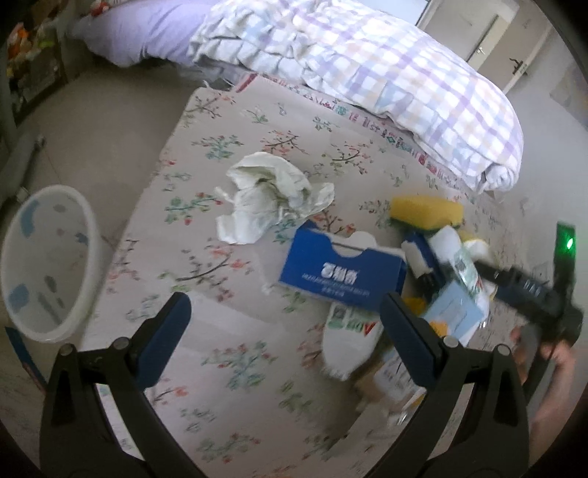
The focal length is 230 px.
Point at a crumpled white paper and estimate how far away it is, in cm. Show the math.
Position in the image: (272, 195)
Edge pixels: (250, 154), (280, 222)
Apparent size = √((280 - 250)² + (222 - 154)²) = 74 px
Actual size ≈ 6.5 cm
Depth = focal length × actual size / apparent size = 230 × 6.5 / 74 = 20.2 cm
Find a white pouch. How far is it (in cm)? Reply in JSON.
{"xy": [349, 338], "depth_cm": 15.4}
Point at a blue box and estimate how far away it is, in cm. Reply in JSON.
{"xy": [338, 272], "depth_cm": 16.7}
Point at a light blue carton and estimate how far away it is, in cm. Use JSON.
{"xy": [452, 313], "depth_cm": 13.7}
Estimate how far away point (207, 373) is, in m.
0.14
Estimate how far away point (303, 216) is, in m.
0.21
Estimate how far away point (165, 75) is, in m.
0.74
